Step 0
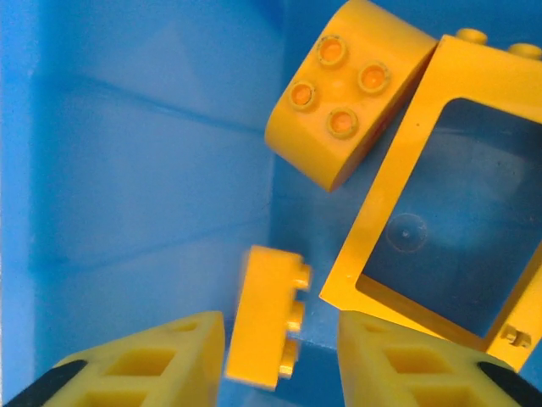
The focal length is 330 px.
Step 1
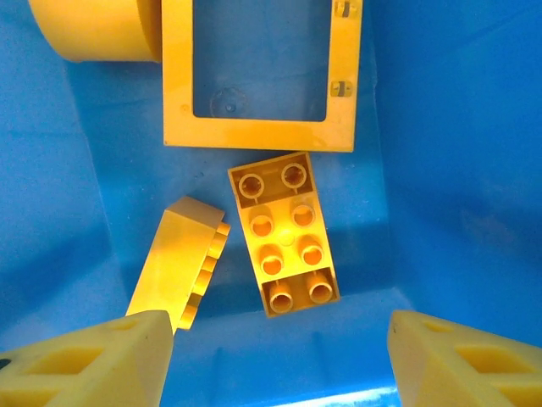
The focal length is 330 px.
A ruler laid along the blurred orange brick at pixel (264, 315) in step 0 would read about 5.3 cm.
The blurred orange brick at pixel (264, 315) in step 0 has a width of 2.5 cm.
